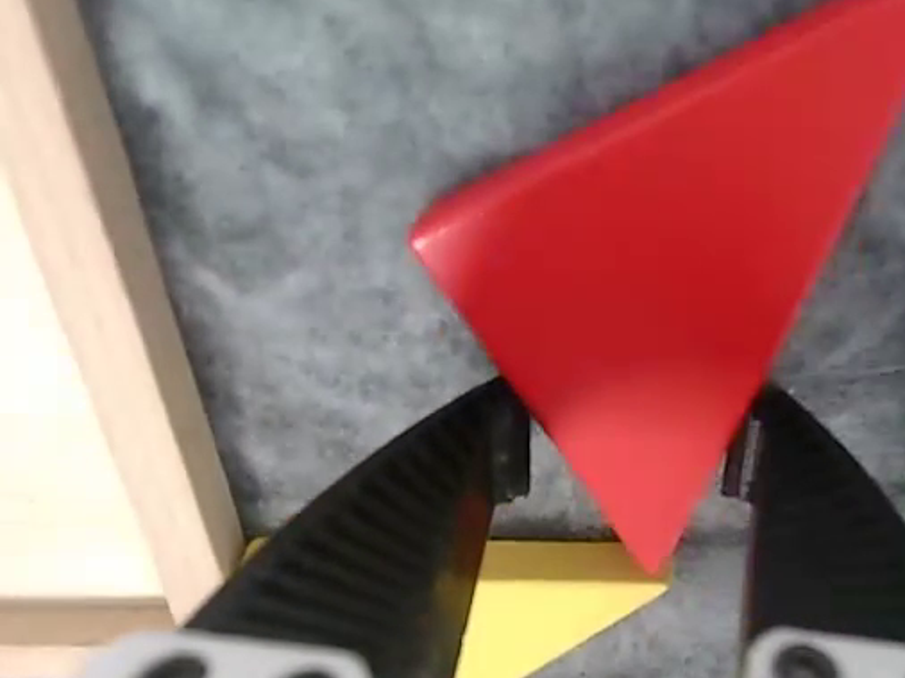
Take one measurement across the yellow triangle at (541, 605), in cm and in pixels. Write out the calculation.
Actual span ~ 2.3 cm
Opposite edges: (502, 540), (569, 651)
Span in pixels = sqrt((569 - 502)**2 + (651 - 540)**2) = 130 px
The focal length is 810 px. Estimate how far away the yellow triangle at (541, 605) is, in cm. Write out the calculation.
Distance from the camera = focal length * actual span / span in pixels = 810 * 2.3 / 130 = 14.3 cm
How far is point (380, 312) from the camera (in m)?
0.115
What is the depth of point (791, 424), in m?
0.108
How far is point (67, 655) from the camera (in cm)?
13.9
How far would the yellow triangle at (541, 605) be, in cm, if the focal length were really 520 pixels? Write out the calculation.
Distance from the camera = focal length * actual span / span in pixels = 520 * 2.3 / 130 = 9.2 cm
